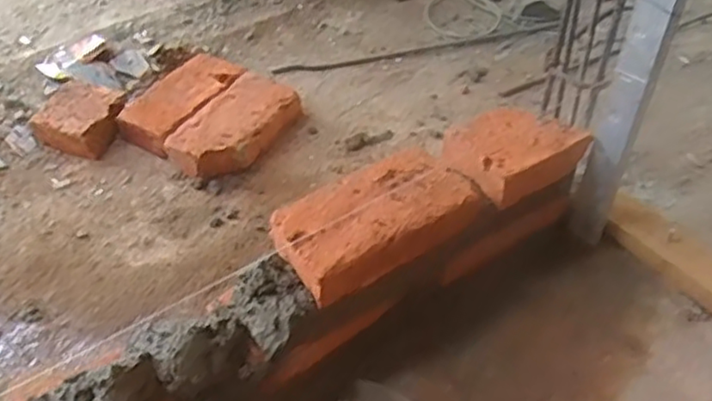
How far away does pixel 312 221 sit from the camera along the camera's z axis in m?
0.630

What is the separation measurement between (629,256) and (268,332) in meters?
0.452

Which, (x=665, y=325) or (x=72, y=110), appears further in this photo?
(x=72, y=110)

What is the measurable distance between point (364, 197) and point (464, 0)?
0.683m

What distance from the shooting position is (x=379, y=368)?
68.1 centimetres

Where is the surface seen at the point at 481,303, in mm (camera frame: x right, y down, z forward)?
(145, 119, 747)

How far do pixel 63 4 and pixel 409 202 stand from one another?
0.850 m

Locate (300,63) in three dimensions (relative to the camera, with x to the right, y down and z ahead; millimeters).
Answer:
(-93, -231, 1089)

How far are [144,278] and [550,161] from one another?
0.495 meters

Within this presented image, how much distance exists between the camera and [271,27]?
3.772 feet

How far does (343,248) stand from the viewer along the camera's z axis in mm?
607

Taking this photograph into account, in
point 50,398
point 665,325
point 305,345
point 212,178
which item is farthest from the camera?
point 212,178

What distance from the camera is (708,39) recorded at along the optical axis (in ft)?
3.648

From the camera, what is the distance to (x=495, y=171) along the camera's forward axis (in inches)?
26.96

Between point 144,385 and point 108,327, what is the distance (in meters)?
0.208

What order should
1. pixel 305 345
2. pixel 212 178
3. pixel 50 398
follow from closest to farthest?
pixel 50 398
pixel 305 345
pixel 212 178

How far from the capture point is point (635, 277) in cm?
76.9

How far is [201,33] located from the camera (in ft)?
3.681

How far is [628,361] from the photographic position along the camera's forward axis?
68.1 cm

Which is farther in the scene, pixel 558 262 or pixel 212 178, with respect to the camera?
pixel 212 178

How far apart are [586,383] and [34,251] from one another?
668mm

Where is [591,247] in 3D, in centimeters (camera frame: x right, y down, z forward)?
(29.2, 5.8, 80.1)

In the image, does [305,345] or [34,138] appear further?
[34,138]
